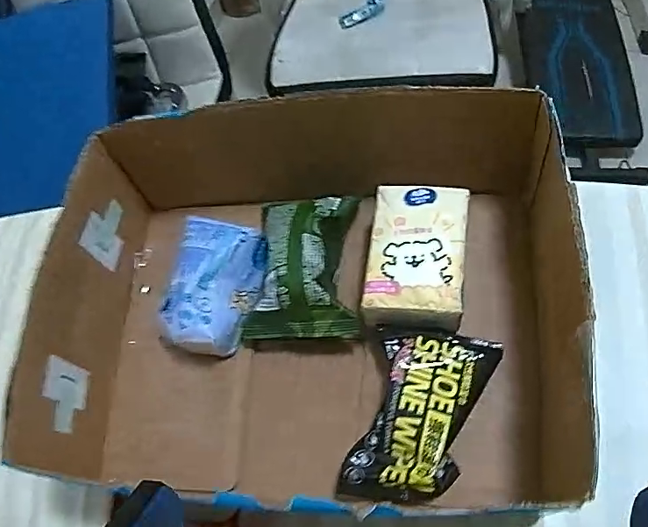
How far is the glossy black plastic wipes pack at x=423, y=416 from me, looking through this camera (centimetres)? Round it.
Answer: Estimated at 29 cm.
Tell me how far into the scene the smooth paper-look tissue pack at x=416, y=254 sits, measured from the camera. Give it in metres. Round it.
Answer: Roughly 0.32 m.
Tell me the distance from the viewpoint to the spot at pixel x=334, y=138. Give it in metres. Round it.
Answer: It's 0.36 m away.
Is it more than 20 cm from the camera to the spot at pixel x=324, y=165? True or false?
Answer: True.
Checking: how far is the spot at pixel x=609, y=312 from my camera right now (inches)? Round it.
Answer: I'd estimate 13 in.
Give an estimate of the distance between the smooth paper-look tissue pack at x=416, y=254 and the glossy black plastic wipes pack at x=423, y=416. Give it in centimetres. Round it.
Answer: About 10 cm, straight-line.
